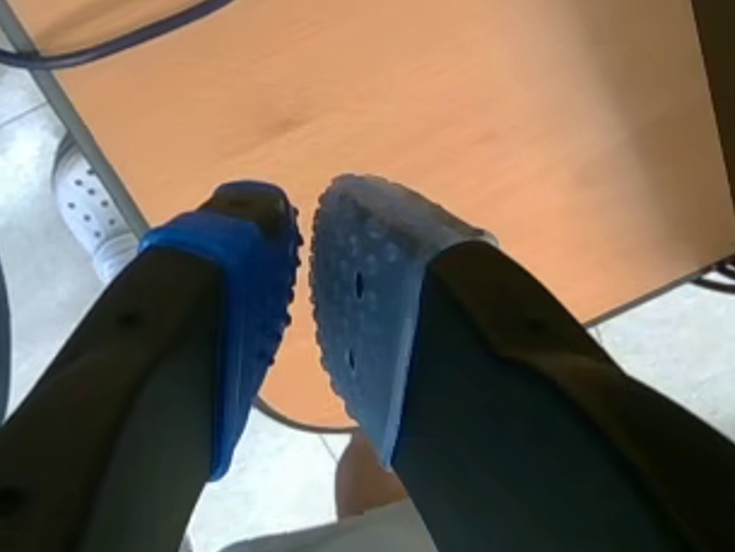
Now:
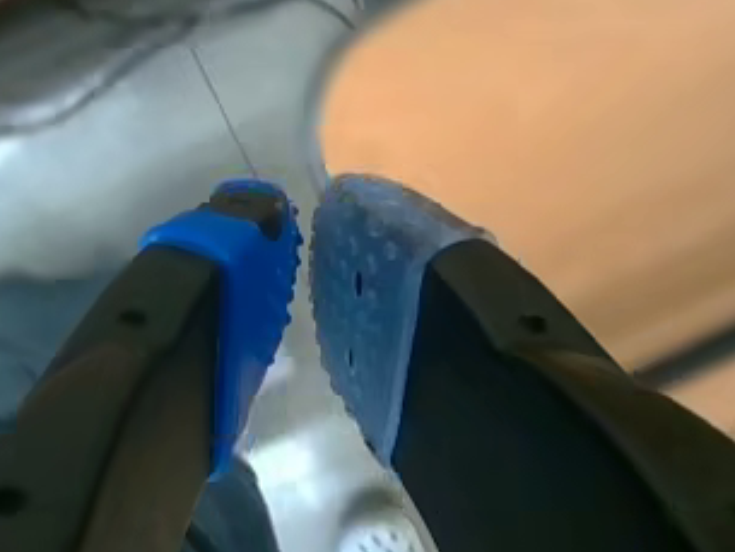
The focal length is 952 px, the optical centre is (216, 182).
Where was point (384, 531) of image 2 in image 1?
[88, 165]
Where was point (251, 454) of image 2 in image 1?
out of view
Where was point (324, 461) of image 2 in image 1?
[31, 101]
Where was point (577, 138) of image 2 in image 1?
out of view
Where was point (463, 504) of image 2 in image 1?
on the gripper
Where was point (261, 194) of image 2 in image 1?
on the gripper
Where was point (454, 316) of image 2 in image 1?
on the gripper
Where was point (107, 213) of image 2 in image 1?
out of view
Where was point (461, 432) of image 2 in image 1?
on the gripper
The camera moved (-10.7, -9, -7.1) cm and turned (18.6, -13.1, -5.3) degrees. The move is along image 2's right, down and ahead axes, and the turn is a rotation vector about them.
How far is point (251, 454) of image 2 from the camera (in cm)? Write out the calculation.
In image 1: out of view, so can't triangulate
Depth ~ 127.4 cm
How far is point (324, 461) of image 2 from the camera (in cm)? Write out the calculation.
In image 1: (31, 101)
Lens distortion: small
Without the rotation = (31, 101) rotated by (-18.6, 13.1, 5.3) degrees = (245, 407)
Shift in x = 245 - 324 = -79 px
Pixels from centre = 245 - 216 = 29 px
Depth = (focal length * move right - pixels from centre * move ahead) / shift = (952 * (-10.7) - 29 * (-7.1)) / (-79) = (-10186.4 - (-205.9)) / (-79) = -9980.5 / (-79) = 126.3 cm
